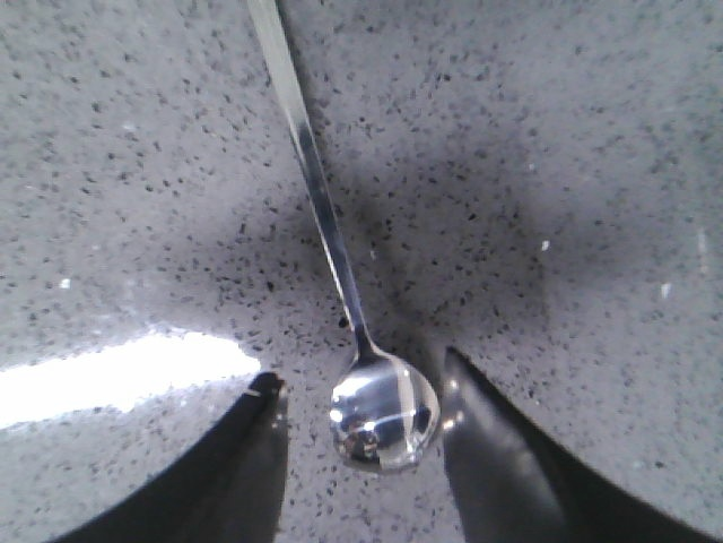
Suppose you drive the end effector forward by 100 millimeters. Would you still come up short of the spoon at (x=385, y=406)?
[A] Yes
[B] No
B
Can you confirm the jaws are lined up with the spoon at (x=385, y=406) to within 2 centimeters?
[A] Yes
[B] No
B
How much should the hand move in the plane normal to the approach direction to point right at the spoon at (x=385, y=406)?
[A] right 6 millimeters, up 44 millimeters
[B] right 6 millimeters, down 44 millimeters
B
